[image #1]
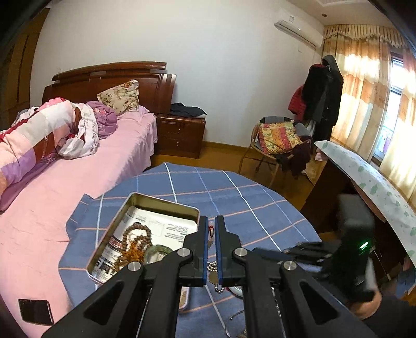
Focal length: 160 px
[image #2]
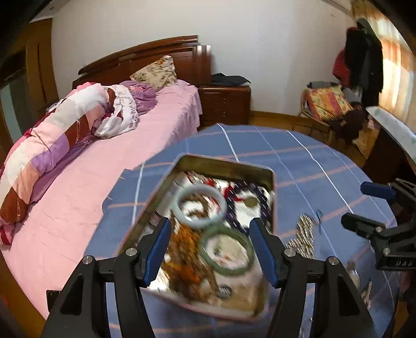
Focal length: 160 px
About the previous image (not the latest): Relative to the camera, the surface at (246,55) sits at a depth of 1.56m.
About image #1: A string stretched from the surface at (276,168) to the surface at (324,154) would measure 0.46m.
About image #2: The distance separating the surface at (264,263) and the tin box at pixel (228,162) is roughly 0.17m.
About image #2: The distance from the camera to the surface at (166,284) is 0.14m.
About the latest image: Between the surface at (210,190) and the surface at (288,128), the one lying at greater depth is the surface at (288,128).
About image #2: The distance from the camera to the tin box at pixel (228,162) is 0.24m.
